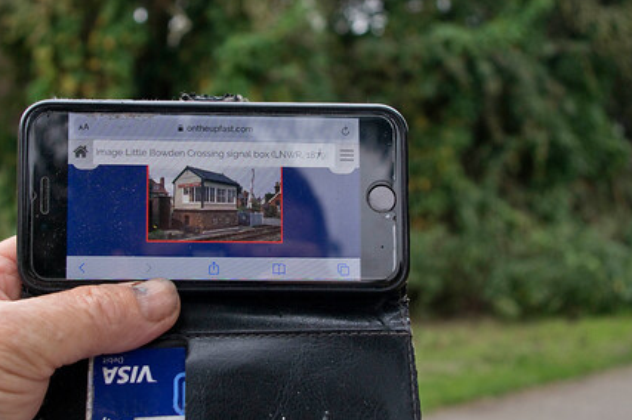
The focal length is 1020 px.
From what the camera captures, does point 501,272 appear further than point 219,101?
Yes

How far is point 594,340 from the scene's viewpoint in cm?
872

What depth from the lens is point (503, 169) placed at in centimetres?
1137

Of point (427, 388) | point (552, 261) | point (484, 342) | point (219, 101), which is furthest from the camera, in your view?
point (552, 261)

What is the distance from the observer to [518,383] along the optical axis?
7.17 m

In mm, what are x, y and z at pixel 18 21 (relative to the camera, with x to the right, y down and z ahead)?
(-2889, -1832, 9777)

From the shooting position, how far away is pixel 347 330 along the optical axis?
1524mm

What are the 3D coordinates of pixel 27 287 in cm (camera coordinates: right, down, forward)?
(-43, 12, 153)

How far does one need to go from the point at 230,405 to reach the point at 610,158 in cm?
1121

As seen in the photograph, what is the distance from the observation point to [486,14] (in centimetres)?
1132

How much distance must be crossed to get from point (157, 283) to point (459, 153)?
9.76 metres

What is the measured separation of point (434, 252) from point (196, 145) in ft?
27.3

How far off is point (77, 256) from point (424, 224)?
917 cm

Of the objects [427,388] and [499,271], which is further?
[499,271]

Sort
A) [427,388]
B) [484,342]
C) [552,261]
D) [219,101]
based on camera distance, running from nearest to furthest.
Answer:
[219,101] → [427,388] → [484,342] → [552,261]

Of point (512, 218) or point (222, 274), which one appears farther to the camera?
point (512, 218)

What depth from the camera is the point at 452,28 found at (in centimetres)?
1043

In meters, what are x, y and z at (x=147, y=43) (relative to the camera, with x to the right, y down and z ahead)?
(-1.74, -1.72, 10.42)

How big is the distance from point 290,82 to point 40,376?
25.5 feet

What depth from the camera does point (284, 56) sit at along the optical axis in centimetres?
922

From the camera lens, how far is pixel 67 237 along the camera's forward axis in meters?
1.52

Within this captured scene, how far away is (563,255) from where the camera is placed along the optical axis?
10.3m

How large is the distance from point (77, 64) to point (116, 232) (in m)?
8.67
